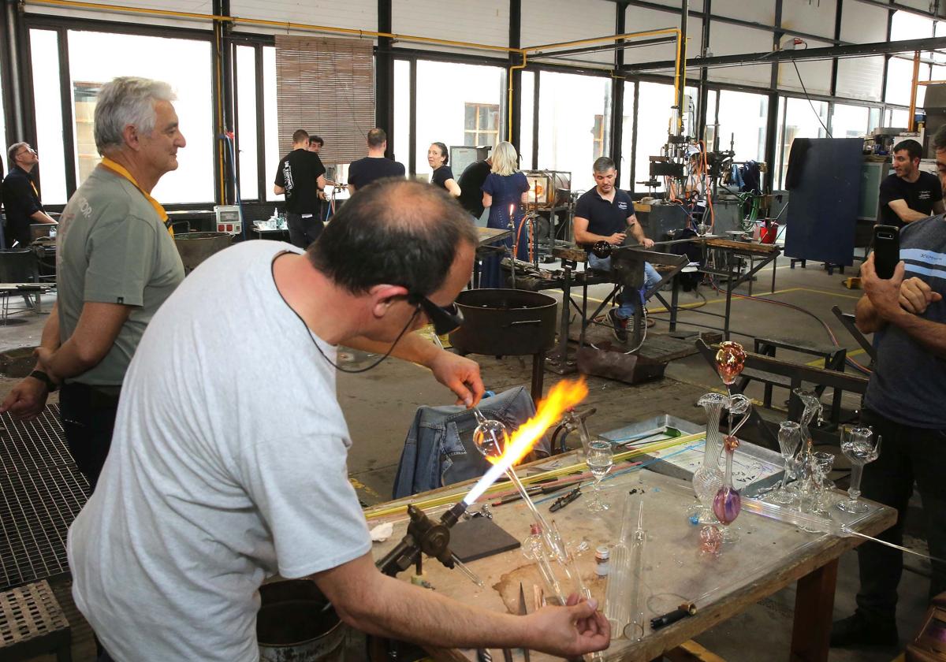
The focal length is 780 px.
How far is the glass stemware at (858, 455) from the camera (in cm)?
228.3
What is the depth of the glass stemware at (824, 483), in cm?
230.5
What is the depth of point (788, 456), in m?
2.395
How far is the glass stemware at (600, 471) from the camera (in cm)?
224.8
